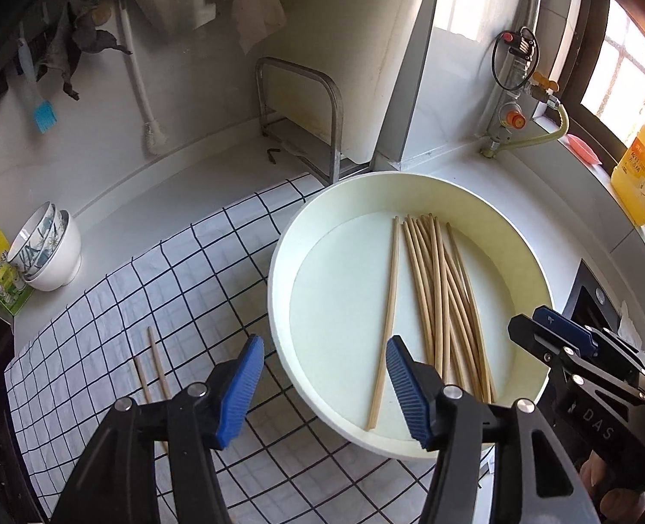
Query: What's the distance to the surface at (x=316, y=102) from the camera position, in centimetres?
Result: Roughly 29.2cm.
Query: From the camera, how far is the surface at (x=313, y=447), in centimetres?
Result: It's about 20.2cm away.
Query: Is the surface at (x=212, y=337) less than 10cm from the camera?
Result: No
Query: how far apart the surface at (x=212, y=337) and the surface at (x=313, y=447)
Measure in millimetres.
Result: I get 154mm.
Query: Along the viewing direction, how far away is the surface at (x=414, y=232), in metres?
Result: 0.301m or so.
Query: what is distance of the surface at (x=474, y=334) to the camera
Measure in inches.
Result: 9.1in, roughly.
